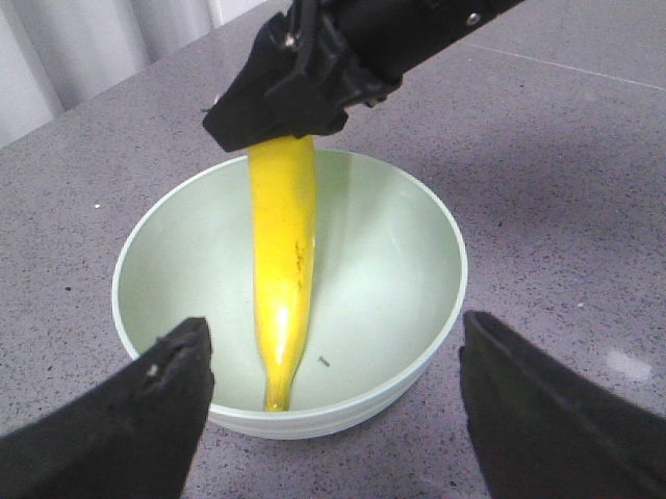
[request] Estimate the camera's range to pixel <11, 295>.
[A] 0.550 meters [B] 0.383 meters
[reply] B
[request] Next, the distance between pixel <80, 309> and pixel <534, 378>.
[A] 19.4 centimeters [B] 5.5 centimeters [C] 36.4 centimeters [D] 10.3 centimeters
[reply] C
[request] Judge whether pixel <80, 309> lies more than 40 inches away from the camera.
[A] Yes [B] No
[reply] B
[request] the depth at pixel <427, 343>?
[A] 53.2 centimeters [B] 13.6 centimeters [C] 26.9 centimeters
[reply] C
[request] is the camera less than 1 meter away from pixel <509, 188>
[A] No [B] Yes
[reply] B
